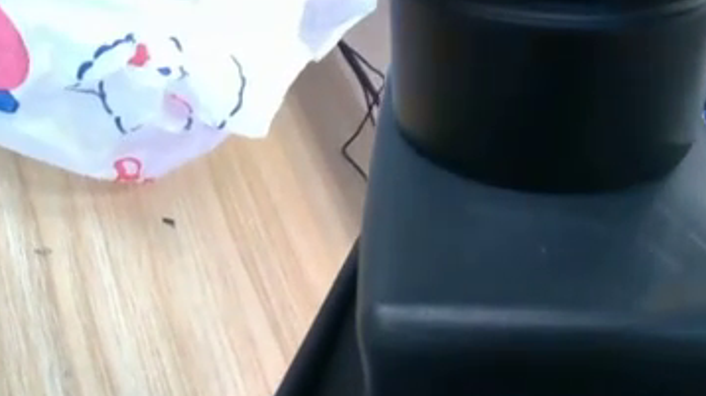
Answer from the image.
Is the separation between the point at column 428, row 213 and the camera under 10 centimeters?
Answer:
yes
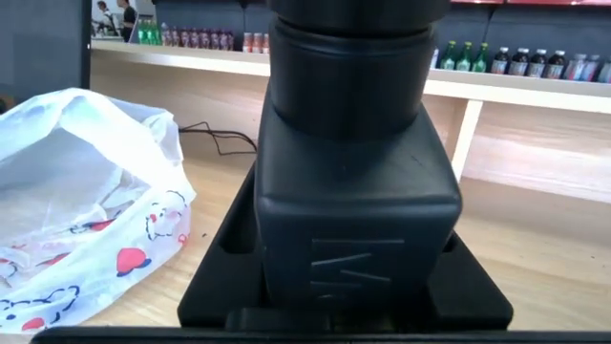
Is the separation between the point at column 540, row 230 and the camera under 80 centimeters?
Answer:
yes
